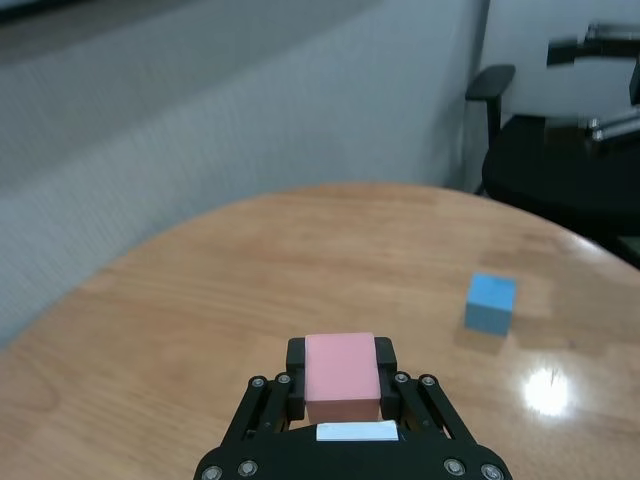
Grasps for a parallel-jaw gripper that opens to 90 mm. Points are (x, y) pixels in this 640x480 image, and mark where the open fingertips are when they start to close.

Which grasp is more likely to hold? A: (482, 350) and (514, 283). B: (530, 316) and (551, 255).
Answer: A

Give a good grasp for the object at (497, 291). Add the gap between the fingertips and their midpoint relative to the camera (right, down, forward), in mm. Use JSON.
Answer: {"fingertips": [[453, 303], [527, 320]], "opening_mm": 52, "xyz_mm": [131, 51, 295]}

